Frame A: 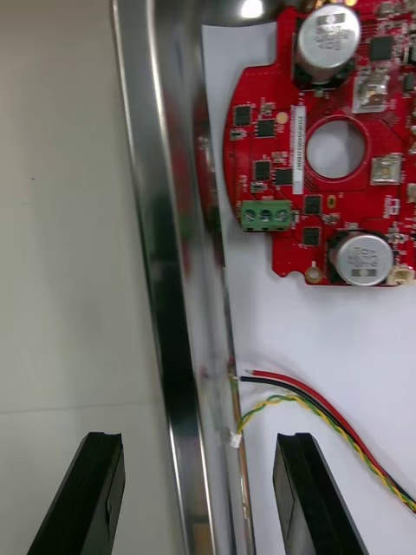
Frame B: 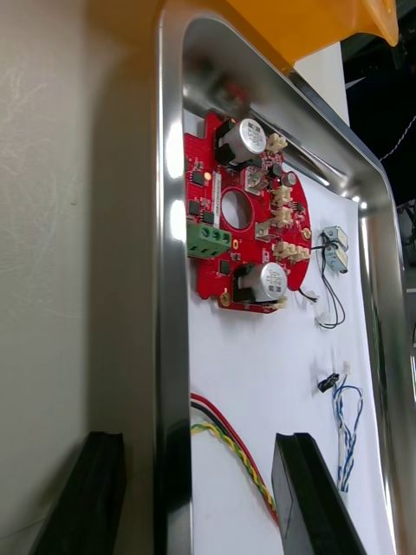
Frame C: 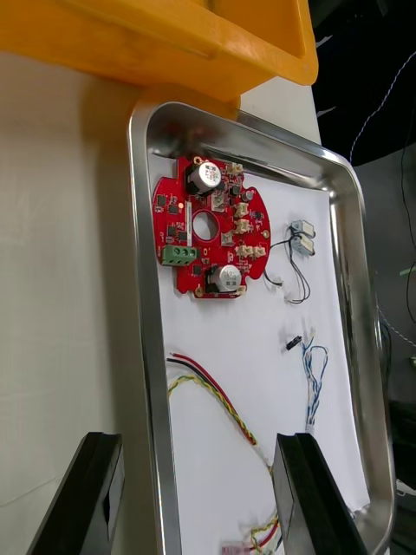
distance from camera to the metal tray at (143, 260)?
16.3 cm.
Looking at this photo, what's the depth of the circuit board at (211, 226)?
23.1 cm.
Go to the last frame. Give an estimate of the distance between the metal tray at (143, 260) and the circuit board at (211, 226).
8.0 cm.
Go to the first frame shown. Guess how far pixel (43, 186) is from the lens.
12.5 cm.
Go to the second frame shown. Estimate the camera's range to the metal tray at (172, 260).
10.3 cm.
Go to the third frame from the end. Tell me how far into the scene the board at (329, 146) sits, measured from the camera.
11.3 cm.
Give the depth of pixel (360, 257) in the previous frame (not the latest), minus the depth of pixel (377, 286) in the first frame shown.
16.2 cm.
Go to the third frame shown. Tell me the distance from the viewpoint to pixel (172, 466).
16.2 cm.
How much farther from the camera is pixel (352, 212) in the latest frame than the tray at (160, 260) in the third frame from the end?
22.9 cm.
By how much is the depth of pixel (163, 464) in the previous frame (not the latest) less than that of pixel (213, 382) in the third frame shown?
12.6 cm.
